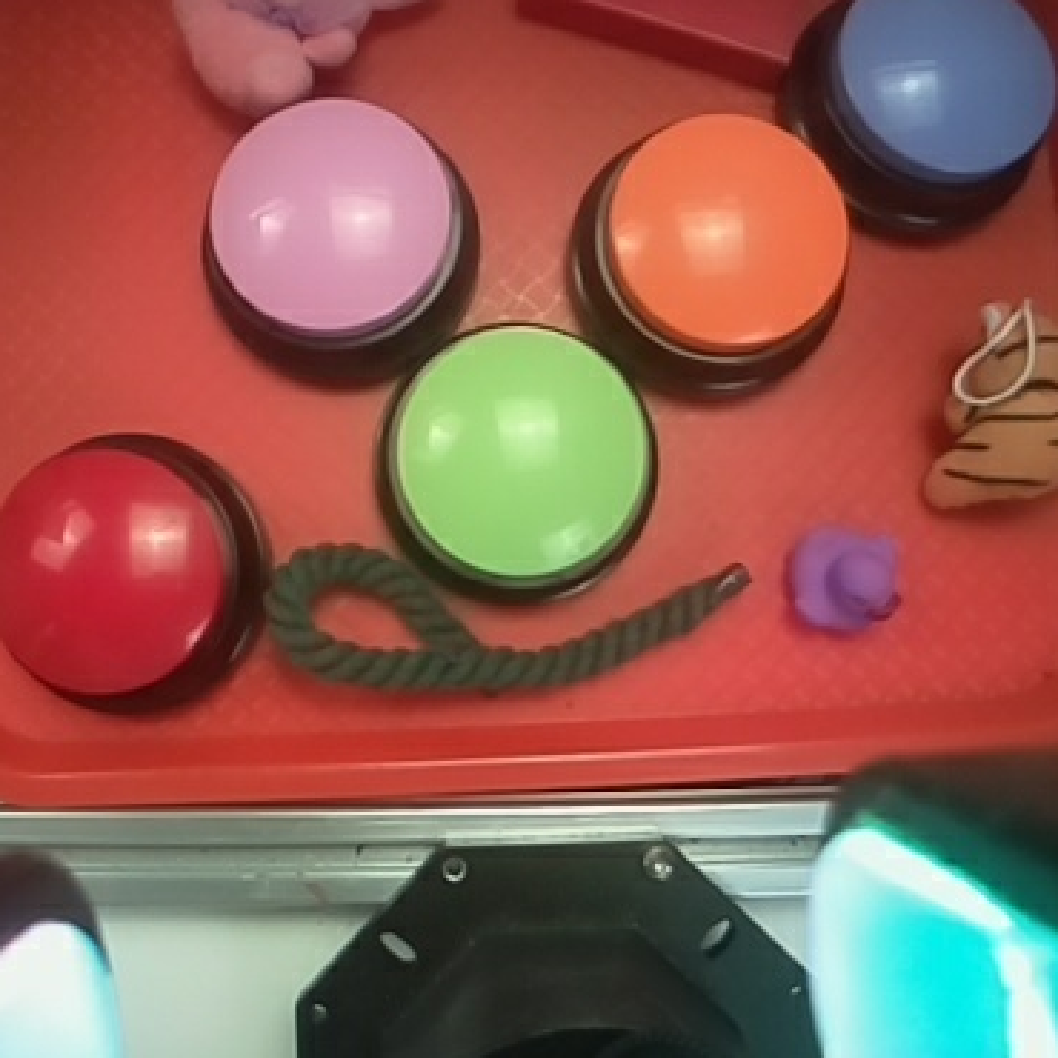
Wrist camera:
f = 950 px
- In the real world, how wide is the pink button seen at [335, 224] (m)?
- Approximately 0.074 m.
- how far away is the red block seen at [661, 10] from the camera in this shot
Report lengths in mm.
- Approximately 291 mm.
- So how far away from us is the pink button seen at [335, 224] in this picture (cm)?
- Approximately 26.7 cm.
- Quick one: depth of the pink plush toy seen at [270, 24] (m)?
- Approximately 0.278 m.
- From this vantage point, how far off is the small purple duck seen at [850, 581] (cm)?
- Approximately 28.8 cm.
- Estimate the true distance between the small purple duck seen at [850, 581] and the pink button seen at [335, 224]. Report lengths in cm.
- Approximately 18.7 cm.
